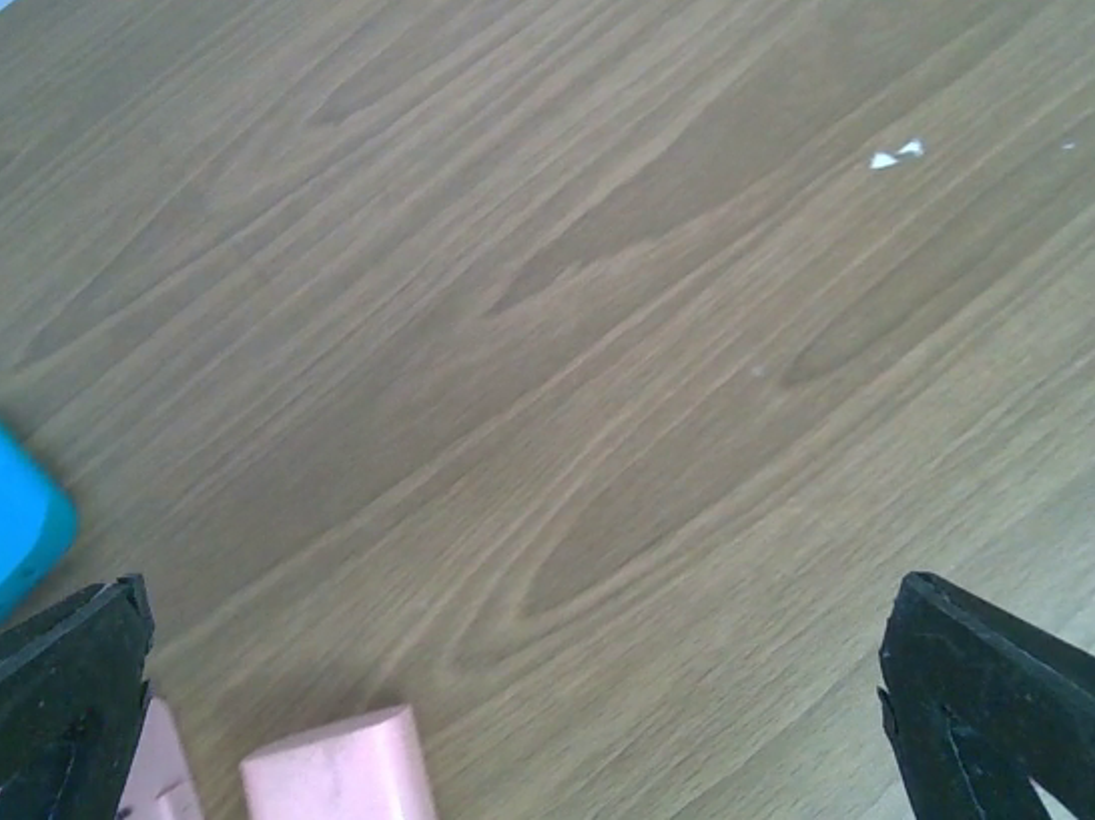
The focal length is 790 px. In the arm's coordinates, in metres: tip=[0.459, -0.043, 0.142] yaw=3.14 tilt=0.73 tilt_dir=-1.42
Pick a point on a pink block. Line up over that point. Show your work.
Pink block: at (339, 770)
Where the gripper would land: (575, 595)
Error right in the picture ≈ -0.056 m
Error up in the picture ≈ -0.040 m
Picture right, in the arm's axes = (cos(yaw), sin(yaw)) = (cos(3.14), sin(3.14)) = (-1.000, 0.002)
Picture up, in the arm's axes = (-sin(yaw), cos(yaw)) = (-0.002, -1.000)
Move = error right · picture right + error up · picture up = -0.056 · (-1.000, 0.002) + (-0.040) · (-0.002, -1.000) = (0.056, 0.040) m
Target = tip + move = (0.459, -0.043) + (0.056, 0.040) = (0.515, -0.003) m
Distance to move = √(0.056² + 0.040²) = 0.069 m
Already lined up (within 0.02 m)? 0.069 ≥ 0.02, so no
